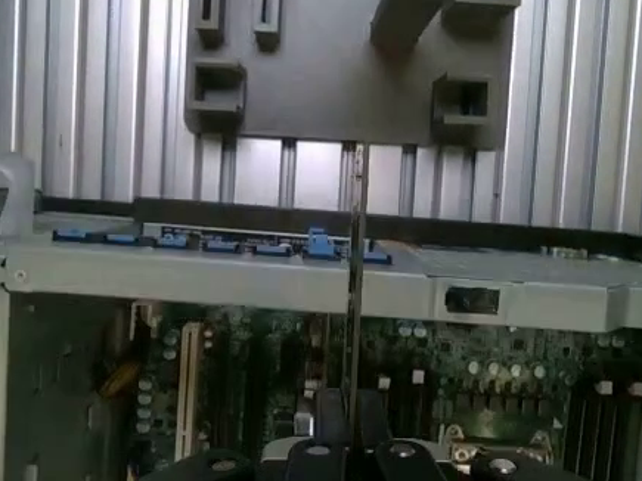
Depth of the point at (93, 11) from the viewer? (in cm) 36.8 cm, roughly.
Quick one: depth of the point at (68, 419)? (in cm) It's roughly 28.2 cm from the lens.
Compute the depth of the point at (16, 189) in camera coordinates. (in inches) Looks like 9.4 in.
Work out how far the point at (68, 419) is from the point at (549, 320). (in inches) 8.9 in or so.
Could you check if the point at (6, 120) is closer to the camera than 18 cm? no
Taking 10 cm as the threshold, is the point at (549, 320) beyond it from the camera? yes
